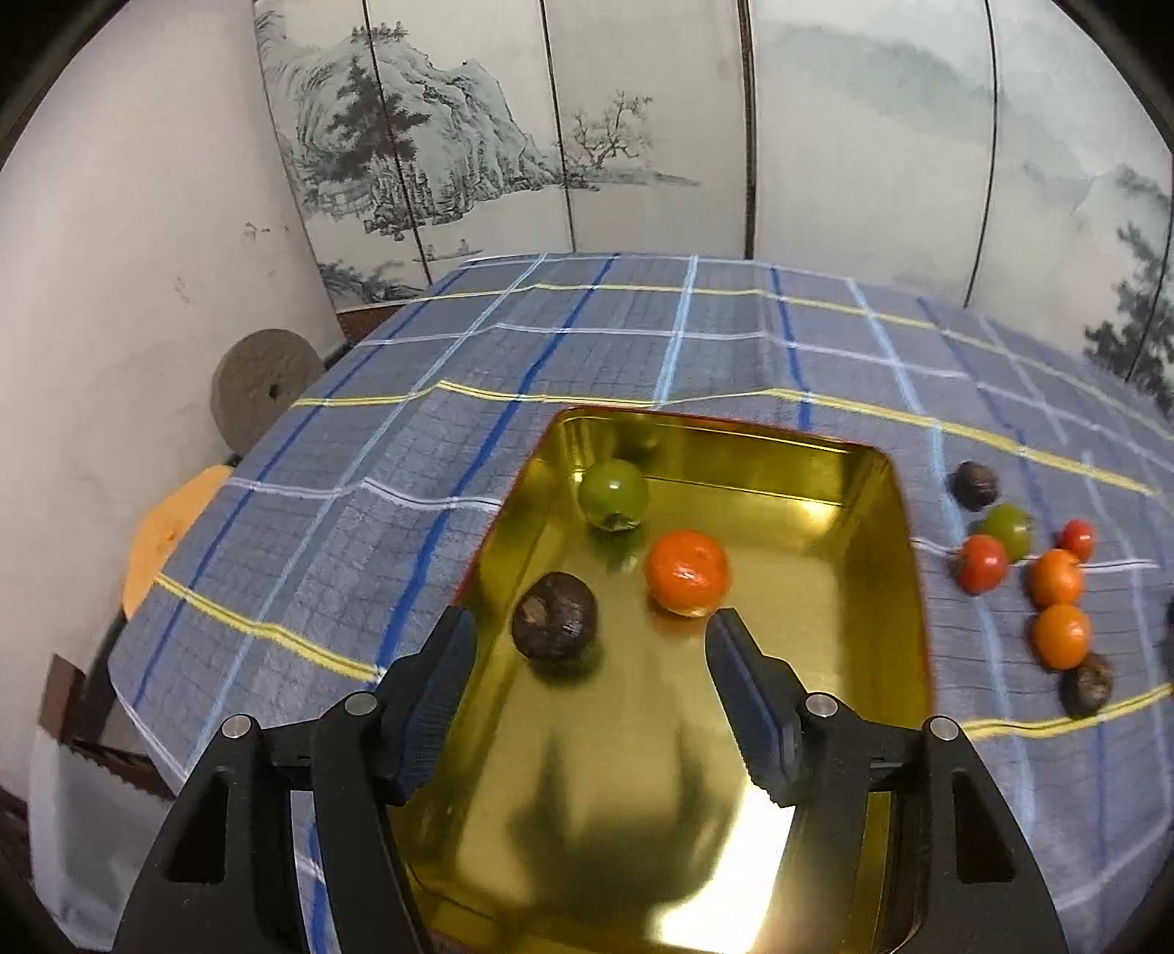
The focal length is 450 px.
(1) Need to know the nearer one: the dark brown fruit at 555,618 or the gold metal tray at 866,485. Reply in plain English.
Solution: That's the dark brown fruit.
(2) Now determine: the orange fruit at 688,573 or the painted folding screen at 514,133, which is farther from the camera? Reply in plain English.
Solution: Probably the painted folding screen.
(3) Would the dark brown fruit at 555,618 make it through a 0.6 inches-wide passage? (Y/N)
Solution: N
(4) Estimate the distance between the camera and the round grey stone disc at 265,386. A rough figure will do. Reply in plain English.
Solution: 47 inches.
(5) What's the z-distance of the green fruit at 613,494 from the camera? A rough figure will do. Reply in plain English.
Solution: About 8 inches from the camera.
(6) 3 inches: is the orange fruit at 688,573 wider than that? (Y/N)
Solution: N
